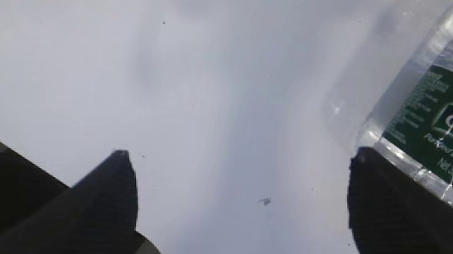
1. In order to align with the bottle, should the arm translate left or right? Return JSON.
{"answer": "right"}
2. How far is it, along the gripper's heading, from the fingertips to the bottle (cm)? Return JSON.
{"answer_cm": 8.7}
